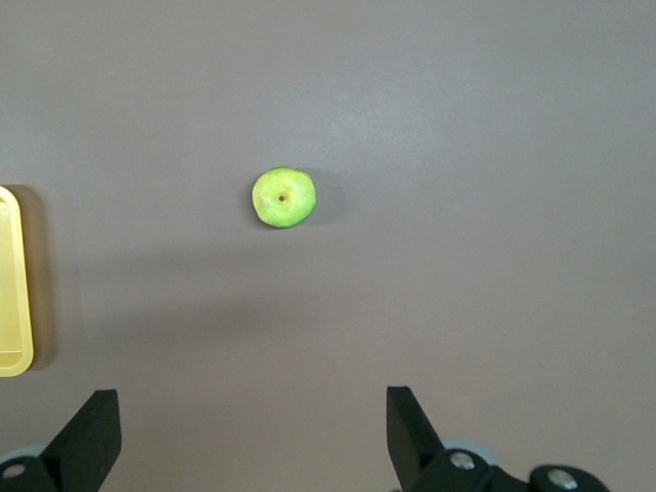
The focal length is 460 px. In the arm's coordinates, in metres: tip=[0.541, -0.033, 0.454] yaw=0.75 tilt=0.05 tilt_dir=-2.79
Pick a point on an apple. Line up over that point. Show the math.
Apple: pixel (284, 194)
Spot straight below the gripper: (288, 242)
Error right in the picture ≈ -0.002 m
Error up in the picture ≈ 0.066 m
Picture right, in the arm's axes = (cos(yaw), sin(yaw)) = (cos(0.75), sin(0.75)) = (0.732, 0.682)
Picture up, in the arm's axes = (-sin(yaw), cos(yaw)) = (-0.682, 0.732)
Move = error right × picture right + error up × picture up = -0.002 × (0.732, 0.682) + 0.066 × (-0.682, 0.732) = (-0.046, 0.047) m
Target = tip + move = (0.541, -0.033) + (-0.046, 0.047) = (0.495, 0.014) m
Length of the move = √((-0.046)² + 0.047²) = 0.066 m
Already lined up (within 0.02 m)? 0.066 ≥ 0.02, so no
